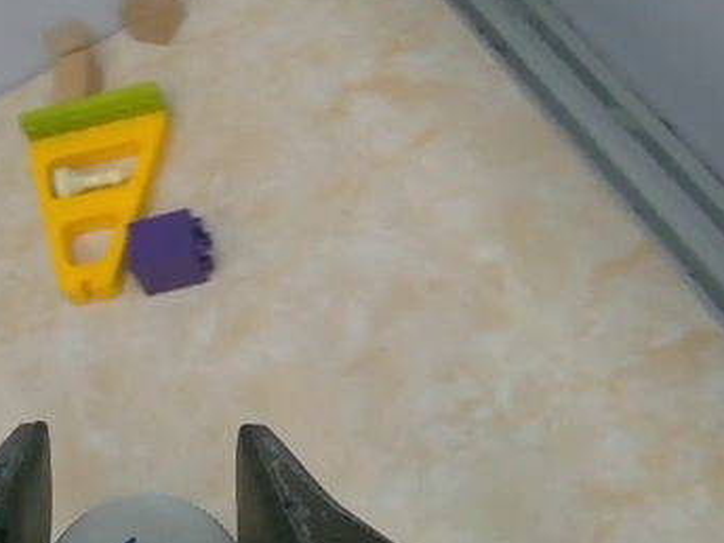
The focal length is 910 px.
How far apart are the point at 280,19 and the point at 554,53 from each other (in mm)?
172

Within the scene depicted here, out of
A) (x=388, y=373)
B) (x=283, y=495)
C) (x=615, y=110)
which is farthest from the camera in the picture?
(x=615, y=110)

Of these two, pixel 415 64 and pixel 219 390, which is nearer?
pixel 219 390

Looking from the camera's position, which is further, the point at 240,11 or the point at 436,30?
the point at 240,11

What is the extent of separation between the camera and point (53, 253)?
1.725 ft

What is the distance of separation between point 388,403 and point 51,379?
0.193 metres

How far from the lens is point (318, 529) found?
0.320ft

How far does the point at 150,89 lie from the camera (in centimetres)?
56.2

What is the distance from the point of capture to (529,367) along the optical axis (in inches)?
18.22

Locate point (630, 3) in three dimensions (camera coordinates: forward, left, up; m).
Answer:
(0.536, -0.140, 0.144)

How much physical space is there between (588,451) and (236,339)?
0.603 ft

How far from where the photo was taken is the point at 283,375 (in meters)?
0.480

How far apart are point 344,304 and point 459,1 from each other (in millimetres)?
233

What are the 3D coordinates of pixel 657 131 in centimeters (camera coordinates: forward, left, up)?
(54.7, -15.8, 7.6)

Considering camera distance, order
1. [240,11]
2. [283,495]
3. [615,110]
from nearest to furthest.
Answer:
[283,495]
[615,110]
[240,11]

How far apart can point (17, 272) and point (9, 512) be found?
48.3 centimetres

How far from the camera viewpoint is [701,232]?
50.6 centimetres

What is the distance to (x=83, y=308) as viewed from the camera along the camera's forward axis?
1.713 ft

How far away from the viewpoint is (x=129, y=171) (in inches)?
21.91

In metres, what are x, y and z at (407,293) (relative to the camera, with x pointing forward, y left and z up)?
(0.493, -0.022, -0.012)

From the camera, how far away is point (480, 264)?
495mm

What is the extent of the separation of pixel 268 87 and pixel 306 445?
24.1 cm

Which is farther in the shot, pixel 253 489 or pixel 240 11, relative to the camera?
pixel 240 11
